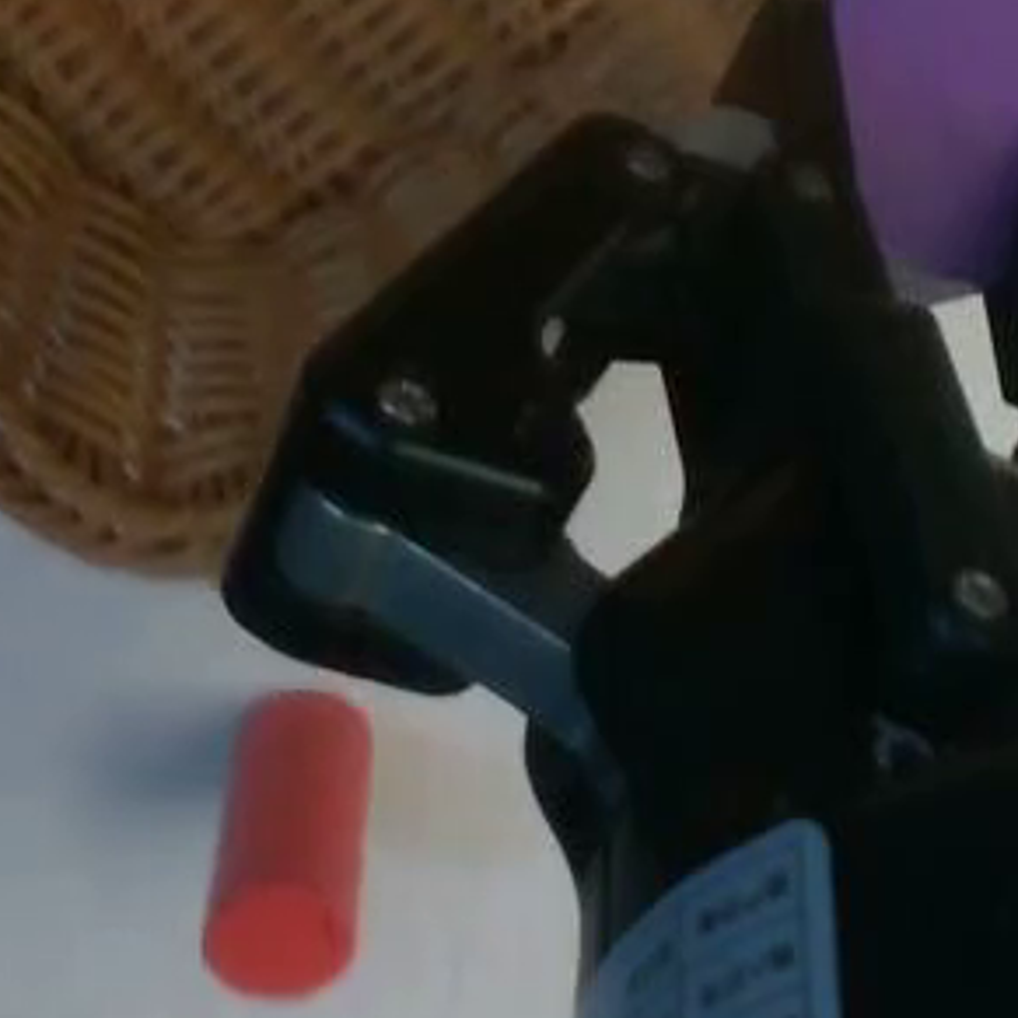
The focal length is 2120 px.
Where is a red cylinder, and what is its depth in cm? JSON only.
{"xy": [292, 844], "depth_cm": 40.4}
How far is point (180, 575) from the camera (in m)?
0.346
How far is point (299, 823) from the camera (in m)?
0.410
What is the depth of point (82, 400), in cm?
34.5
